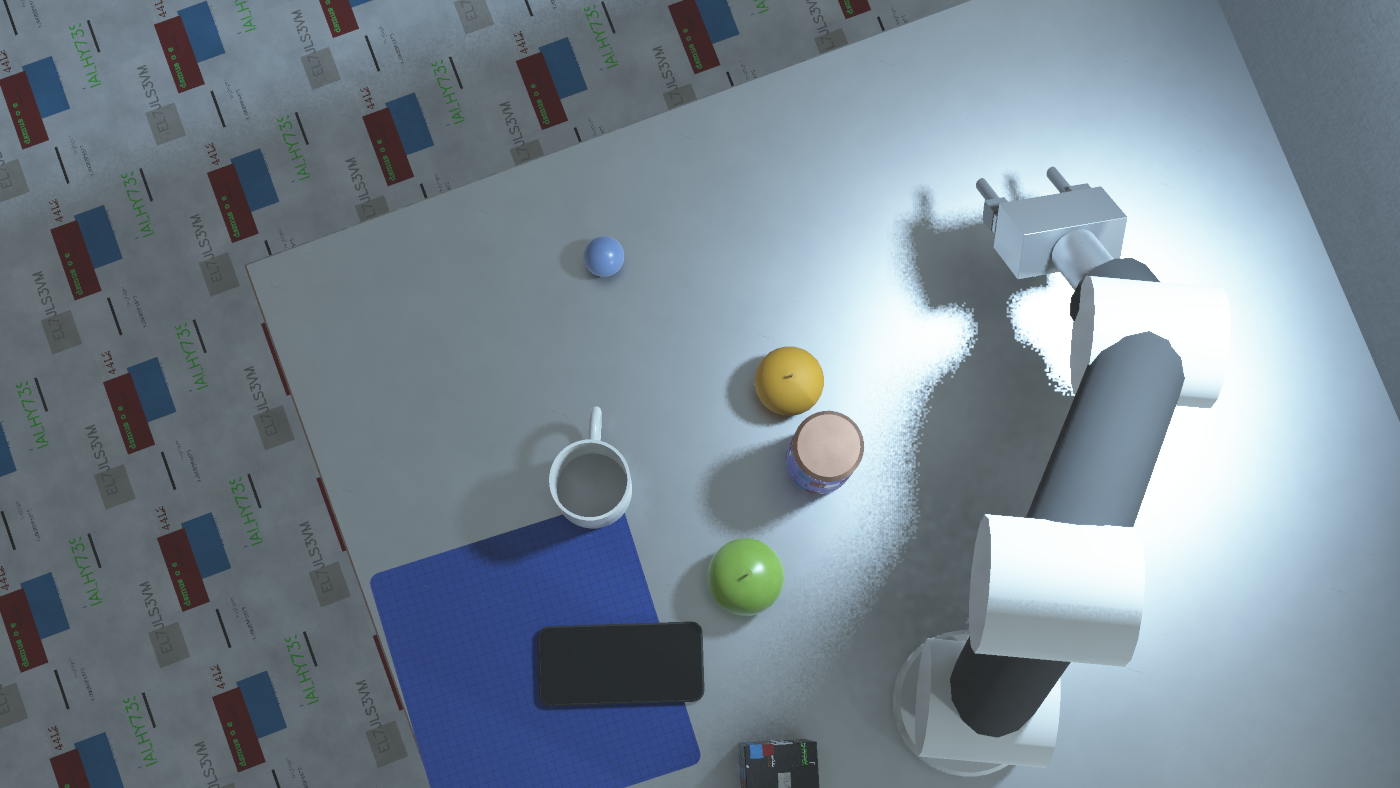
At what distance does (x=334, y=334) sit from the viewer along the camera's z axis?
208.0 cm

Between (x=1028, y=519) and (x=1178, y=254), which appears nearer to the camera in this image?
(x=1028, y=519)

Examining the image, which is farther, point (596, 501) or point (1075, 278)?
point (596, 501)

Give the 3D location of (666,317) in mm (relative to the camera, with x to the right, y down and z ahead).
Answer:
(-33, -75, 2088)

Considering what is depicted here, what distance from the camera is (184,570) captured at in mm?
2822

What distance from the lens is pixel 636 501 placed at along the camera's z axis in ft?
6.76

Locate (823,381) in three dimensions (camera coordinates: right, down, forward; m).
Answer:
(0.119, -0.012, 2.043)

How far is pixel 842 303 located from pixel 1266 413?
43.0 centimetres

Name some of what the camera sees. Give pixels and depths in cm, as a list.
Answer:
- phone [621, 663]: 203.0 cm
- mug [591, 479]: 205.9 cm

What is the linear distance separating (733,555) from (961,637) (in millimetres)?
231

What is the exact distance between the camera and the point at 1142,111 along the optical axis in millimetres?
2126

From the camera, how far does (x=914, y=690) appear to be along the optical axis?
6.575 ft

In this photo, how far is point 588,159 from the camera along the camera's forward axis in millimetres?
2110

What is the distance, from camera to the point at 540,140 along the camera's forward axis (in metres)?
2.92

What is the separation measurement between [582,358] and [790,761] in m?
0.46

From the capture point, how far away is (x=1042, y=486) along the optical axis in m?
1.66

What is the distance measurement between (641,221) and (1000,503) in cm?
44.9

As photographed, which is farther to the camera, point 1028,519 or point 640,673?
point 640,673
